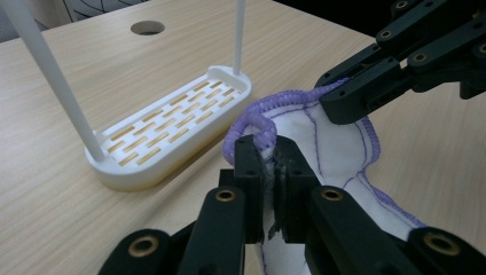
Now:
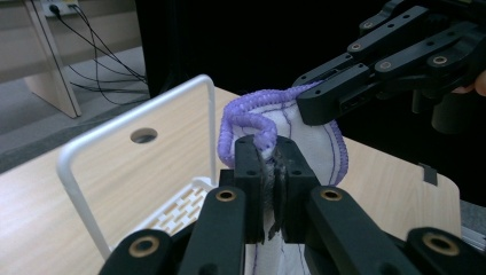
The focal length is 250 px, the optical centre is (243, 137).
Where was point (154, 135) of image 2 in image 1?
[161, 28]
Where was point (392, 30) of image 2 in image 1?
moved
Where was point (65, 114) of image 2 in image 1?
hidden
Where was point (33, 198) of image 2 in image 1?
[2, 79]
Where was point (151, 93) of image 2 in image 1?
hidden
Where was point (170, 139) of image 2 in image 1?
[182, 32]
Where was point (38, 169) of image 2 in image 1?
[11, 50]
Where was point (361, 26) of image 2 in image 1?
moved
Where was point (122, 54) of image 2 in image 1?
out of view
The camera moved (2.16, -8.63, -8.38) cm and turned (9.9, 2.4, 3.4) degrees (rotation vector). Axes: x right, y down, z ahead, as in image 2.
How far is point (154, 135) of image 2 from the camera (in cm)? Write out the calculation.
Match in image 1: (161, 28)
Lens distortion: small
Without the rotation = (161, 28) rotated by (-9.9, -2.4, -3.4) degrees = (149, 80)
Disparity in y = 80 - 135 = -55 px
Pixels from centre = 80 - 137 = -57 px
Depth = (focal length * move down - pixels from centre * move ahead) / disparity = (250 * (-8.63) - (-57) * (-8.38)) / (-55) = (-2157.5 - 477.66) / (-55) = -2635.16 / (-55) = 47.9 cm
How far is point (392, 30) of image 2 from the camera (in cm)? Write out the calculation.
Match in image 1: it moved, so can't triangulate
Estimated depth: about 14.5 cm
